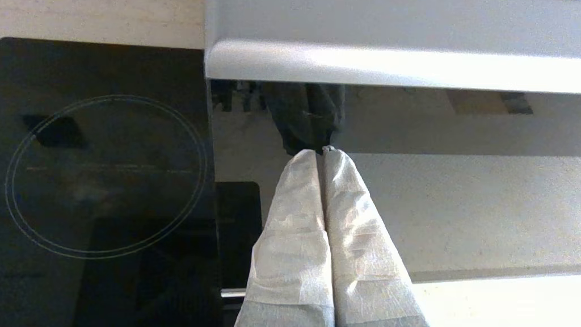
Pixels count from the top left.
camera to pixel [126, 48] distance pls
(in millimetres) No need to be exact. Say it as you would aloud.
Four hundred millimetres.
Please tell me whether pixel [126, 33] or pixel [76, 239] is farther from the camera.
Pixel [126, 33].
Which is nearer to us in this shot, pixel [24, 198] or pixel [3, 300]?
Pixel [3, 300].
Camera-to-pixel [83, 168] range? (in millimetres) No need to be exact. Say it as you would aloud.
Three hundred twenty-eight millimetres.
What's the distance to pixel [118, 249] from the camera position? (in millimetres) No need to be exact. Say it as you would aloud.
Two hundred ninety-eight millimetres.
